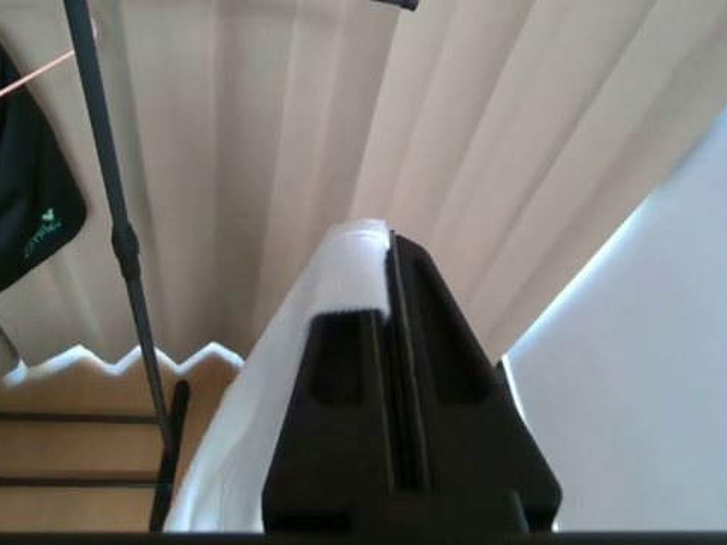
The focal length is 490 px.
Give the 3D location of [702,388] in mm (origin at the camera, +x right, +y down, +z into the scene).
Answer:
(631, 217, 945)

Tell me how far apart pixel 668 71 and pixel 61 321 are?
4.789 feet

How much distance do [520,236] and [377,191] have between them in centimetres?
37.4

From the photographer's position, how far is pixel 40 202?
0.794m

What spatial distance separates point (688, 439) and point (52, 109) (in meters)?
1.282

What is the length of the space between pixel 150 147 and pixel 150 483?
2.803 feet

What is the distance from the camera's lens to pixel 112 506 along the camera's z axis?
1.171 meters

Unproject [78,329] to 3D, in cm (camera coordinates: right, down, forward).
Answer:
(-76.5, 15.2, 128.7)

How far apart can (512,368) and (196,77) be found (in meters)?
1.244

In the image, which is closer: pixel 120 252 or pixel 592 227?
pixel 120 252

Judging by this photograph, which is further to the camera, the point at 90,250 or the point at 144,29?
the point at 90,250

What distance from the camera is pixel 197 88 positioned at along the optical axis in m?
0.788

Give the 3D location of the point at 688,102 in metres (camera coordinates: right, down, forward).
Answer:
(0.573, -0.301, 0.894)

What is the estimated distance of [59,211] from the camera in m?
0.845

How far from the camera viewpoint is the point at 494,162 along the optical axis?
0.961 meters

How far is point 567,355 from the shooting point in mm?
1324

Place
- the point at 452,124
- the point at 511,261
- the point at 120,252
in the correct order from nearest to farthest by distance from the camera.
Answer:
the point at 120,252 < the point at 452,124 < the point at 511,261

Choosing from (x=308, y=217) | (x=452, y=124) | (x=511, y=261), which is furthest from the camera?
(x=511, y=261)

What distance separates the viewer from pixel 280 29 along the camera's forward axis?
0.718m

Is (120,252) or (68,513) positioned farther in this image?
(68,513)

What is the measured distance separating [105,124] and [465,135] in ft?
1.987

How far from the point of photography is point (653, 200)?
42.59 inches

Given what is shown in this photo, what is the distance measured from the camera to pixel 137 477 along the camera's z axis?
121.9 centimetres
